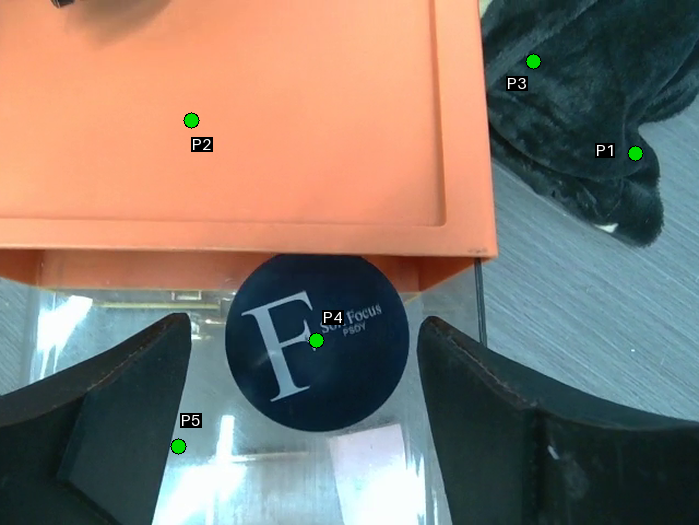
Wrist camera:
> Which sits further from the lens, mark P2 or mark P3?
Mark P3.
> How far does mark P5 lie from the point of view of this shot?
310mm.
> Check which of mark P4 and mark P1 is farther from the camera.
Mark P1.
